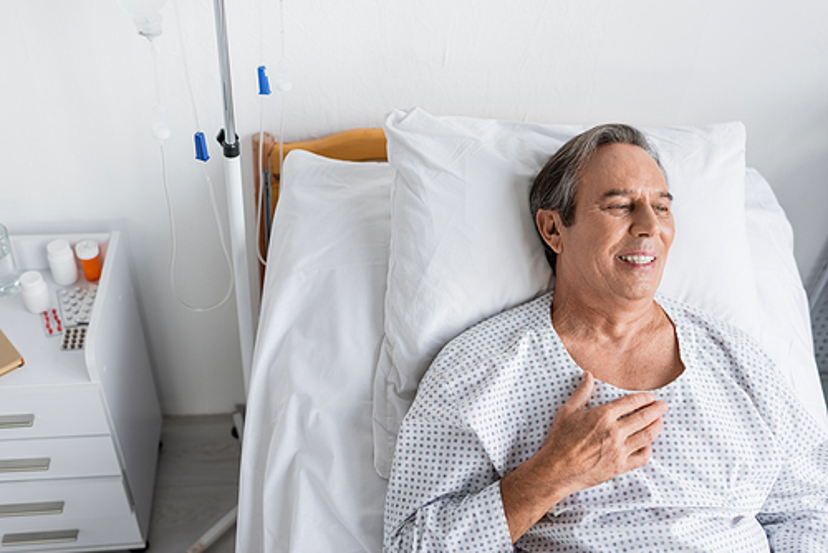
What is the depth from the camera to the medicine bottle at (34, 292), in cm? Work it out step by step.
Edge pixels: (30, 270), (39, 313)
Real span across the line of sight ≈ 9.1 cm
Span in the image = √((39 - 30)² + (313 - 270)²) = 44 px
Focal length ≈ 700 px
Depth = focal length · real span / span in the image = 700 · 9.1 / 44 = 144.8 cm
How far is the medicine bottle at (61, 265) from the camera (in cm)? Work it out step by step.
Edge pixels: (55, 239), (67, 286)
Real span across the line of sight ≈ 10.3 cm
Span in the image = √((67 - 55)² + (286 - 239)²) = 49 px
Depth = focal length · real span / span in the image = 700 · 10.3 / 49 = 147.1 cm
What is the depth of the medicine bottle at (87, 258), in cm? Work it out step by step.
Edge pixels: (85, 239), (94, 281)
Real span across the line of sight ≈ 9.3 cm
Span in the image = √((94 - 85)² + (281 - 239)²) = 43 px
Depth = focal length · real span / span in the image = 700 · 9.3 / 43 = 151.4 cm
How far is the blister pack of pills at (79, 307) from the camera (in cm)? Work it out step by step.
Edge pixels: (76, 284), (76, 326)
Real span across the line of sight ≈ 8.8 cm
Span in the image = 326 - 284 = 42 px
Depth = focal length · real span / span in the image = 700 · 8.8 / 42 = 146.7 cm
